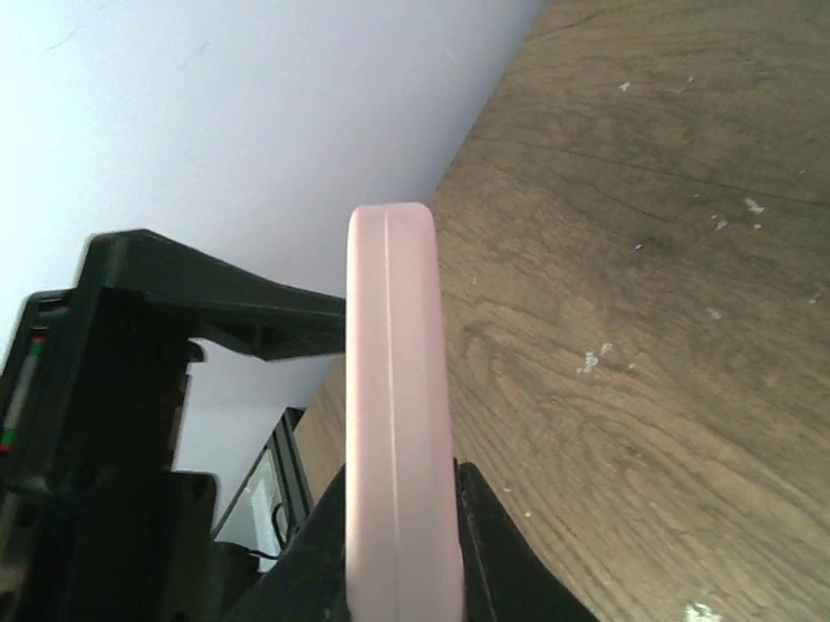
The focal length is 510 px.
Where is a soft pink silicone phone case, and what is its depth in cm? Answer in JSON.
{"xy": [405, 566], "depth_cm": 6.0}
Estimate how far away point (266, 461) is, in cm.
75.0
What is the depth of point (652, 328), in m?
0.33
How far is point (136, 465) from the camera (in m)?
0.14
